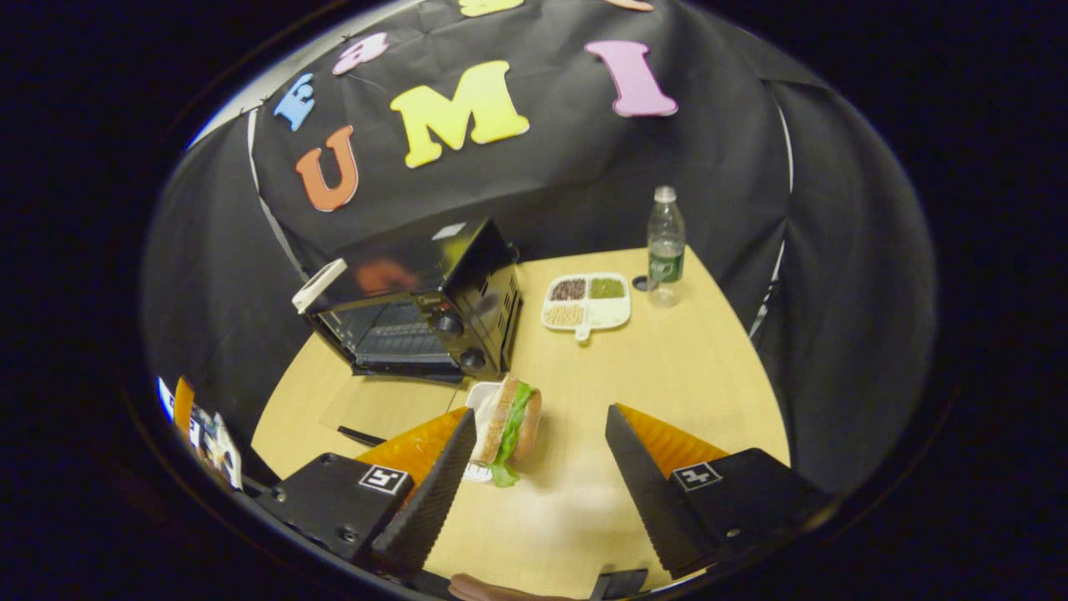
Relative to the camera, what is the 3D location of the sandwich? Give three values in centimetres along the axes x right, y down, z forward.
(-2.4, 10.9, 22.2)

